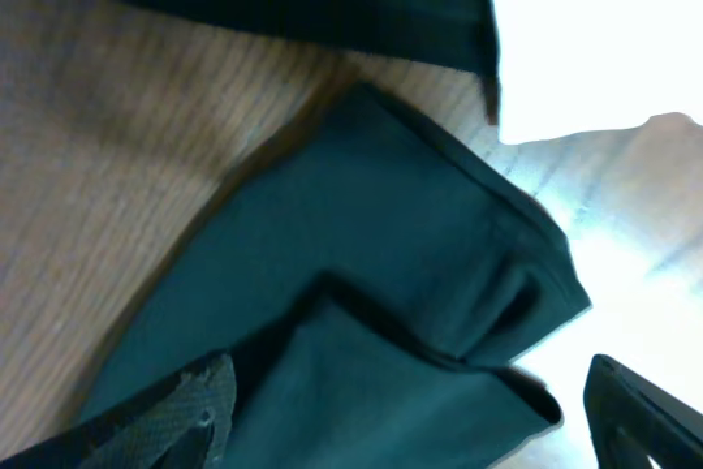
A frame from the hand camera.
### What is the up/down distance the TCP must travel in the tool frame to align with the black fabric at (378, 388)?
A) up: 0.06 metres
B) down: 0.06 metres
B)

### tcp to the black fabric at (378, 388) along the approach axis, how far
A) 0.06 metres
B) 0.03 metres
A)

